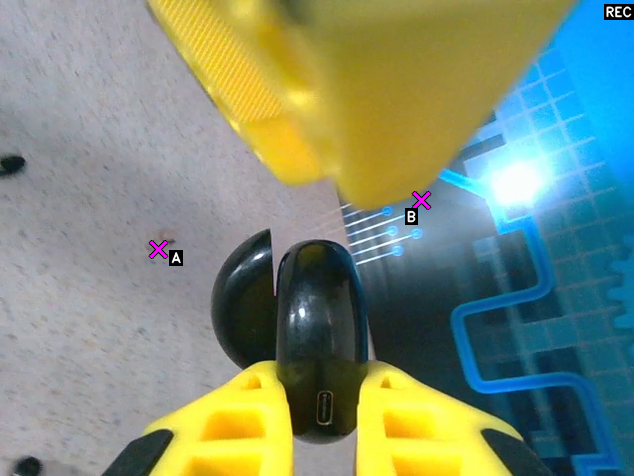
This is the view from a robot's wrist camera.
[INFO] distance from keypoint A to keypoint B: 0.441 m
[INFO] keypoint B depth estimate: 0.656 m
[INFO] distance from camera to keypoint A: 0.371 m
